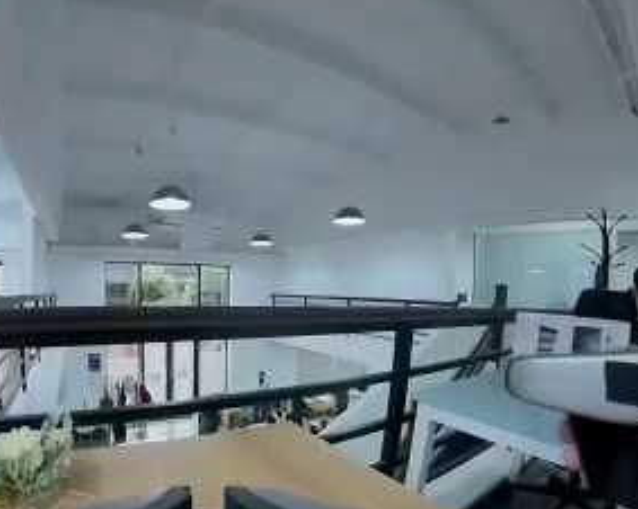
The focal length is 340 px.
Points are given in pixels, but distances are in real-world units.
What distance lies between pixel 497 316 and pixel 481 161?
5230 mm

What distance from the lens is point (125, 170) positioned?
5.411 meters

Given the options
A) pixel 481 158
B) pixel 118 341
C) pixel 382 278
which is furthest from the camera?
pixel 382 278

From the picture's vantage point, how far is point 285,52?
376.9 centimetres

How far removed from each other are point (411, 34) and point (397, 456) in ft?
13.532

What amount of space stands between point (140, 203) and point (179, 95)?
285.6cm

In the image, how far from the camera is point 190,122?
15.292 ft

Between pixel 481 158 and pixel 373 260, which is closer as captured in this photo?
pixel 481 158

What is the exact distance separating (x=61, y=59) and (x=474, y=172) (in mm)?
6321

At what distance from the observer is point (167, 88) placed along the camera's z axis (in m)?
3.904

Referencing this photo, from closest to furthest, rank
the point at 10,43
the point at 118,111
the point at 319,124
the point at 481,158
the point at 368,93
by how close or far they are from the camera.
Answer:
1. the point at 10,43
2. the point at 118,111
3. the point at 368,93
4. the point at 319,124
5. the point at 481,158

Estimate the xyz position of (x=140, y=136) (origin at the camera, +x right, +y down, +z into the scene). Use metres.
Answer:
(-2.540, -1.895, 4.639)

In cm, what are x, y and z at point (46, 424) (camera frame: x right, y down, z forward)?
(-40.0, 24.7, 35.5)

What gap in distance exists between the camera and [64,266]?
506.1 centimetres

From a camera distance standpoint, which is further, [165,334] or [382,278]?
[382,278]

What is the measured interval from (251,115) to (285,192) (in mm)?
2423

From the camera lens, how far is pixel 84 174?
5151 mm

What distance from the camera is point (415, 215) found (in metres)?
6.753

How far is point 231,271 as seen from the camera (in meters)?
7.436

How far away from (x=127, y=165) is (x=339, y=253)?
15.012 ft

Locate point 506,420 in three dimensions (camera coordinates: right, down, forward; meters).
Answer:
(0.576, 0.451, 0.922)

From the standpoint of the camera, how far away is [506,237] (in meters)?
6.713
